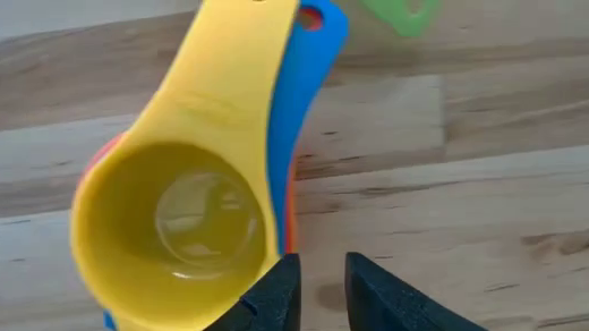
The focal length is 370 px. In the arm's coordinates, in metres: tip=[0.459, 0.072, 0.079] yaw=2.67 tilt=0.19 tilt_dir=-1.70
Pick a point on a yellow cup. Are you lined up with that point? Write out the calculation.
Yellow cup: pixel (175, 227)
Spot straight below the gripper: (322, 211)
Gap right in the picture ≈ -0.067 m
Gap up in the picture ≈ -0.003 m
Picture right, in the arm's axes = (cos(yaw), sin(yaw)) = (cos(2.67), sin(2.67)) = (-0.891, 0.454)
Picture up, in the arm's axes = (-sin(yaw), cos(yaw)) = (-0.454, -0.891)
Move = gap right × picture right + gap up × picture up = -0.067 × (-0.891, 0.454) + (-0.003) × (-0.454, -0.891) = (0.061, -0.028) m
Target = tip + move = (0.459, 0.072) + (0.061, -0.028) = (0.520, 0.044) m
Distance to move = √(0.061² + (-0.028)²) = 0.067 m
Lined up (within 0.02 m)? 0.067 ≥ 0.02, so no
